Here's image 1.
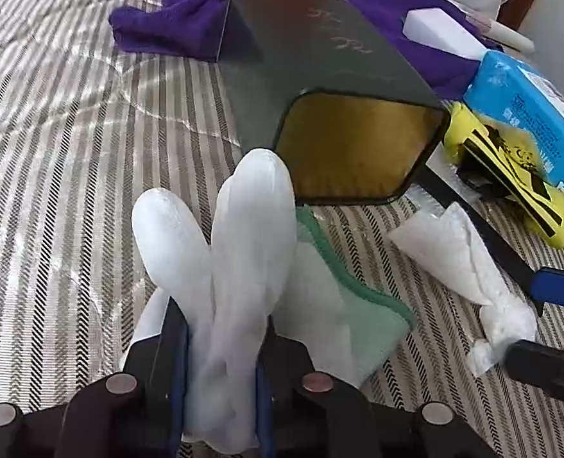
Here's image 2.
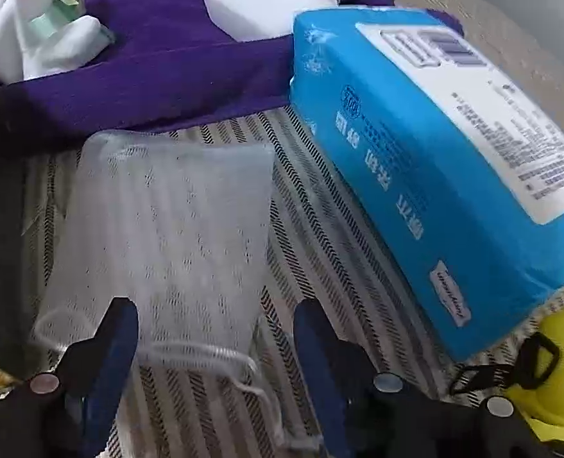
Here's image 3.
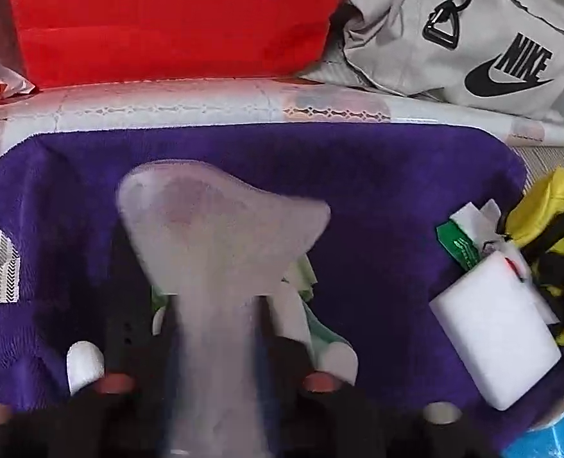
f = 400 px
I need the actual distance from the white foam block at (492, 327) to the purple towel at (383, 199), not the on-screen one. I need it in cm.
11.0 centimeters
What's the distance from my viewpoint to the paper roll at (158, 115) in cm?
20.1 centimeters
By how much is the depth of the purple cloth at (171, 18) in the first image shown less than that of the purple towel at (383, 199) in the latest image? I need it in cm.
5.2 centimeters
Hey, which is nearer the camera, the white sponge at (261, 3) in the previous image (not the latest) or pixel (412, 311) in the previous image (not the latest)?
Pixel (412, 311) in the previous image (not the latest)
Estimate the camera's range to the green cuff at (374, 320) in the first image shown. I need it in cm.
14.7 centimeters
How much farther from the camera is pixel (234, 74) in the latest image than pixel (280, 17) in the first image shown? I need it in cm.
10.8 centimeters
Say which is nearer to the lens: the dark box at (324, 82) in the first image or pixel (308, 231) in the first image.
The dark box at (324, 82) in the first image
